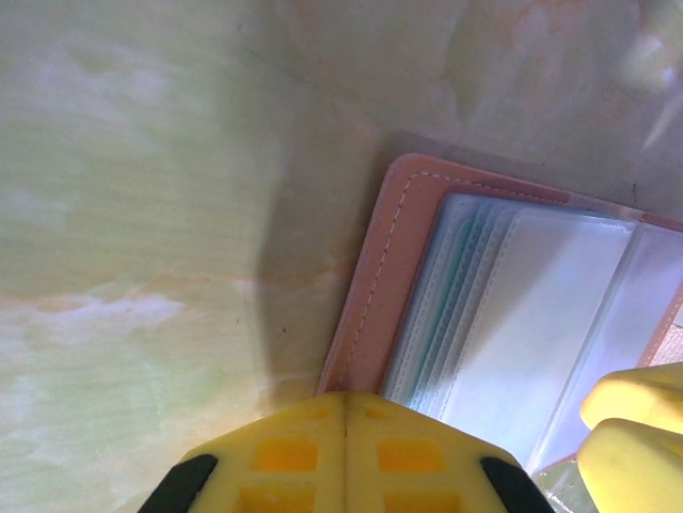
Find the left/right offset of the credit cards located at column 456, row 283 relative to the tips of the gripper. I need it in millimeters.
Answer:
right by 23
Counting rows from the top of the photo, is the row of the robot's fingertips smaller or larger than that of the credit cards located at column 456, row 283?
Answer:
Larger.
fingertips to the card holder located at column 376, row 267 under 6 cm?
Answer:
Yes.
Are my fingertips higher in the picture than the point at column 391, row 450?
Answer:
Yes.
